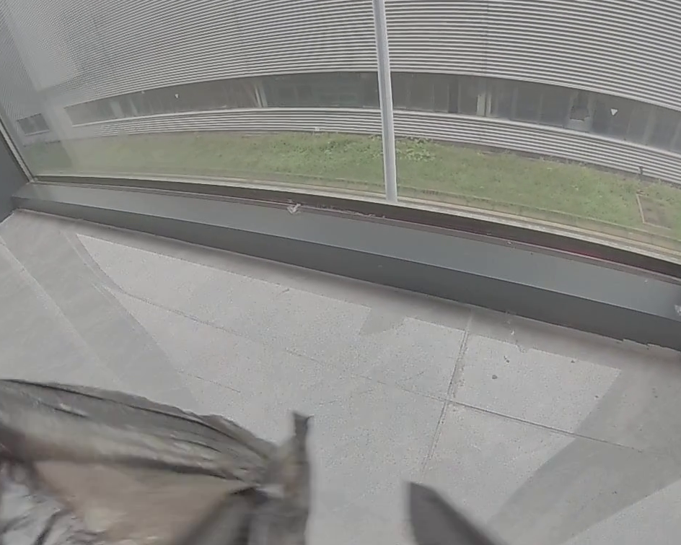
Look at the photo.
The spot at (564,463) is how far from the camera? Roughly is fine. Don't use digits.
twenty-seven centimetres
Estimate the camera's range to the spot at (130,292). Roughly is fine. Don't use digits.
fifty-one centimetres
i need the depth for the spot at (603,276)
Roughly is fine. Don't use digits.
thirty-six centimetres
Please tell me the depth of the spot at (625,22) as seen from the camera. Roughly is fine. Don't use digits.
twenty-four centimetres
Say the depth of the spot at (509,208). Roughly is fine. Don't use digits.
forty-one centimetres
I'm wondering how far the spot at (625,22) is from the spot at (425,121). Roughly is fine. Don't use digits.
twenty-two centimetres
